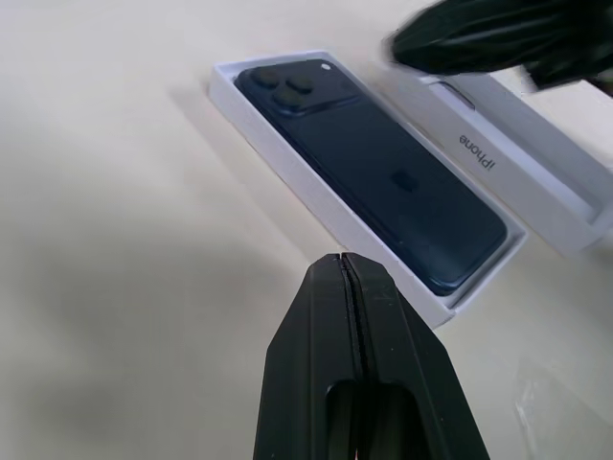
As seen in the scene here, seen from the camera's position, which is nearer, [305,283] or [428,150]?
[305,283]

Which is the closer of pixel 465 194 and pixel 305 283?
pixel 305 283

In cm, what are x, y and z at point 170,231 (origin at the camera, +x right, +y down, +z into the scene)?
(-5.4, 0.0, 15.2)

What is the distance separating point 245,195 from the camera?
0.18 metres

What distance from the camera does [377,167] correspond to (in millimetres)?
190

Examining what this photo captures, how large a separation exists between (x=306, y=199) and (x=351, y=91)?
0.08 m

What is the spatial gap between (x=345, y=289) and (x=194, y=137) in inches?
5.64

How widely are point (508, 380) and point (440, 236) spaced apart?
7.1 centimetres

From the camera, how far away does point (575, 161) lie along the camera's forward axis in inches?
11.24

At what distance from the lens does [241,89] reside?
0.20 m

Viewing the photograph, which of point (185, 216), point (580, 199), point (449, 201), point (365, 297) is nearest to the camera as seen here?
point (365, 297)

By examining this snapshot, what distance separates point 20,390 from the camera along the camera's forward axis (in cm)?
10.6

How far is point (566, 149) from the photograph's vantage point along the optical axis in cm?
28.7

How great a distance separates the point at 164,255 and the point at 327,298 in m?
0.09

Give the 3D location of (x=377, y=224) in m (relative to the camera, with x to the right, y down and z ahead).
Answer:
(0.031, -0.003, 0.166)

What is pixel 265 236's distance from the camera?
16.7cm

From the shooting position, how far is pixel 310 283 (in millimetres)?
78

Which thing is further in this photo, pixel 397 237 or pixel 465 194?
pixel 465 194

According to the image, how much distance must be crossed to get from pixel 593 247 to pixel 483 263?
0.14 m

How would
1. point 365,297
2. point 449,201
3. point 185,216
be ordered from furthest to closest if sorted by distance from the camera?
point 449,201
point 185,216
point 365,297

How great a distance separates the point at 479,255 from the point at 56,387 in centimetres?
17.2

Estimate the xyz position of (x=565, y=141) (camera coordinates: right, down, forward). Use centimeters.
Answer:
(19.9, -7.0, 28.6)

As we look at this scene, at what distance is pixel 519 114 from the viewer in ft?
0.98
